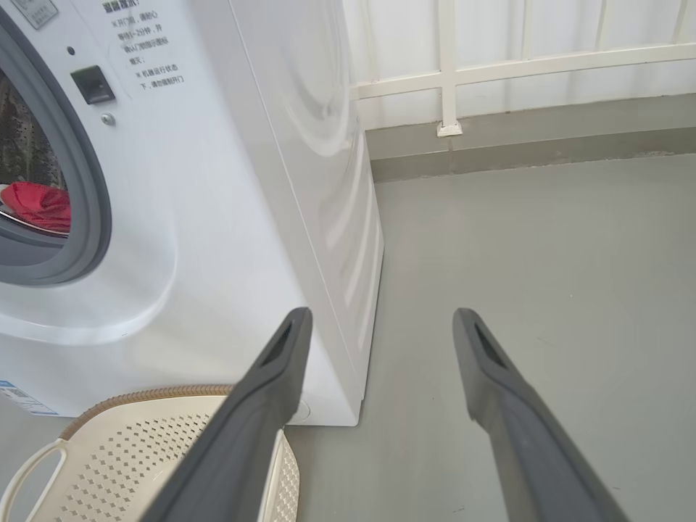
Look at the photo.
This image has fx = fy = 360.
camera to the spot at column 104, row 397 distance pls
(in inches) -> 20.3 in.
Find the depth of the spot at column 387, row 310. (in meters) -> 0.643 m.
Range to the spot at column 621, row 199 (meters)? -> 0.746 m.
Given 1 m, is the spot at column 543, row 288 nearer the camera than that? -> Yes.
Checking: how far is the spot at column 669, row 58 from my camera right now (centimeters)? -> 81.3 cm.
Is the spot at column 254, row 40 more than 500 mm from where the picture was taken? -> No.
